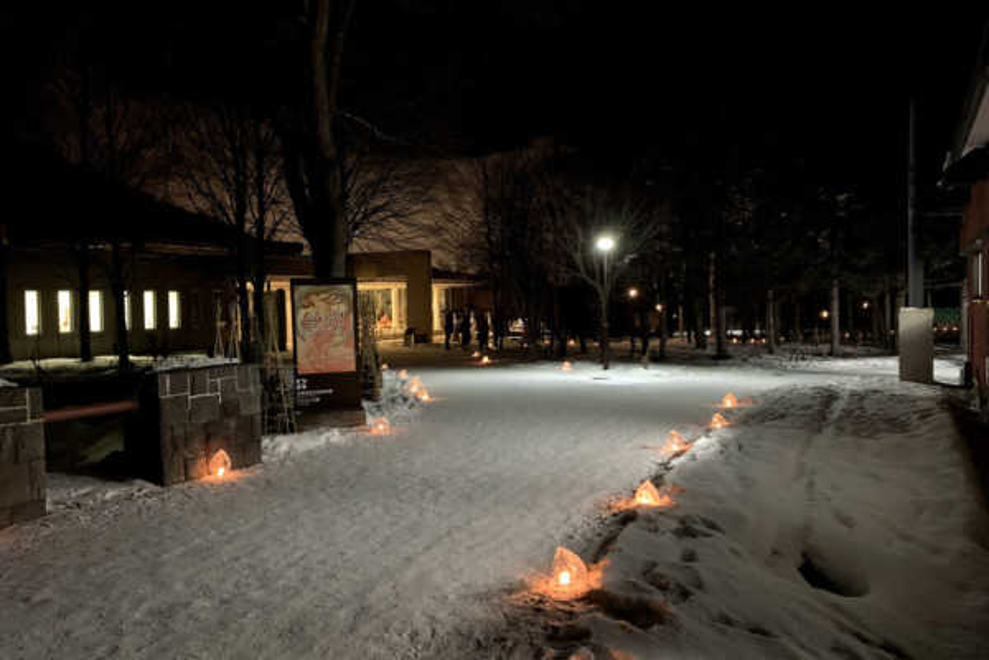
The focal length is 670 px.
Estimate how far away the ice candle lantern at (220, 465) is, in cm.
726.2
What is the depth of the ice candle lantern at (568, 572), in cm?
411.7
